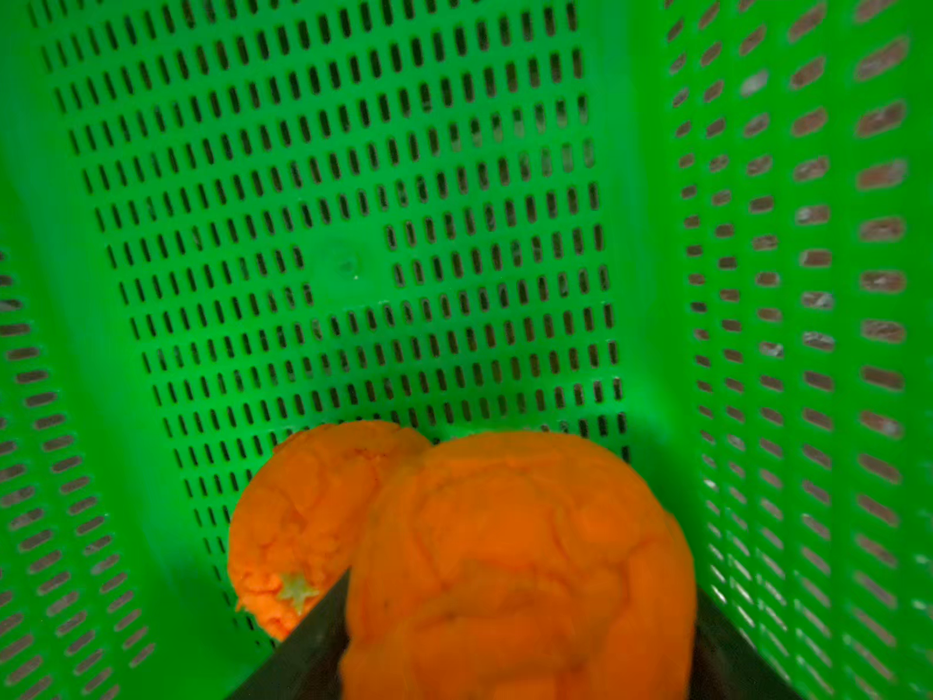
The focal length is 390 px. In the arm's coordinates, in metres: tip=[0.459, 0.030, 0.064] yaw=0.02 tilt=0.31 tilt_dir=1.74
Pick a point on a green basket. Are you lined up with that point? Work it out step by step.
Green basket: pixel (691, 231)
Spot straight below the gripper: (518, 478)
Offset right in the picture ≈ 0.049 m
Offset up in the picture ≈ 0.078 m
Picture right, in the arm's axes = (cos(yaw), sin(yaw)) = (cos(0.02), sin(0.02)) = (1.000, 0.020)
Picture up, in the arm's axes = (-sin(yaw), cos(yaw)) = (-0.020, 1.000)
Move = offset right × picture right + offset up × picture up = 0.049 × (1.000, 0.020) + 0.078 × (-0.020, 1.000) = (0.047, 0.079) m
Target = tip + move = (0.459, 0.030) + (0.047, 0.079) = (0.506, 0.109) m
Length of the move = √(0.047² + 0.079²) = 0.092 m
Lined up (within 0.02 m)? 0.092 ≥ 0.02, so no
